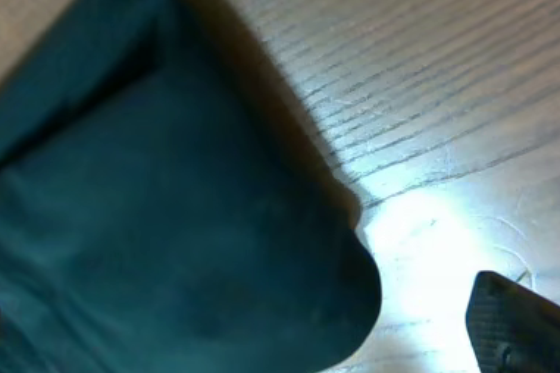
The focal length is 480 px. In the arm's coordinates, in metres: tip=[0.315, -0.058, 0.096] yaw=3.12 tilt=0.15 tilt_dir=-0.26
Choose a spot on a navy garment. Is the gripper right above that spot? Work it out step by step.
Navy garment: pixel (113, 194)
Where the gripper would land: (266, 132)
Gap right in the image ≈ -0.061 m
Gap up in the image ≈ -0.027 m
Image right, in the arm's axes = (cos(yaw), sin(yaw)) = (cos(3.12), sin(3.12)) = (-1.000, 0.022)
Image up, in the arm's axes = (-sin(yaw), cos(yaw)) = (-0.022, -1.000)
Move = gap right · image right + gap up · image up = -0.061 · (-1.000, 0.022) + (-0.027) · (-0.022, -1.000) = (0.062, 0.026) m
Goal = tip + move = (0.315, -0.058) + (0.062, 0.026) = (0.377, -0.032) m
Distance to move = √(0.062² + 0.026²) = 0.067 m
Lined up (within 0.02 m)? 0.067 ≥ 0.02, so no
